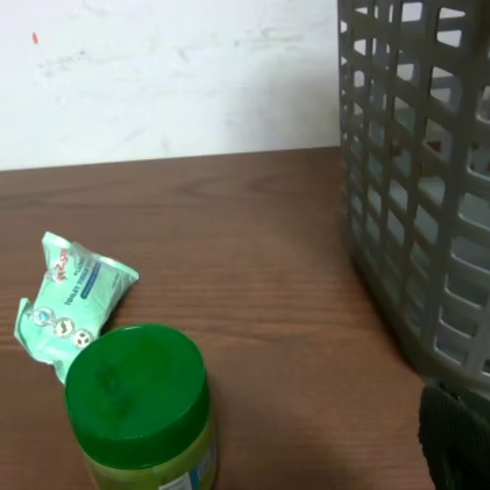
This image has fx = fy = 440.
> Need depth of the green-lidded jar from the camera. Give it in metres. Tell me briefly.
Depth: 0.203 meters.
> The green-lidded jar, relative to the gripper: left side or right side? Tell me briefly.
Left.
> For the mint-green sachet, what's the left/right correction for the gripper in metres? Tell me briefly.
Best guess: 0.088 meters to the left.
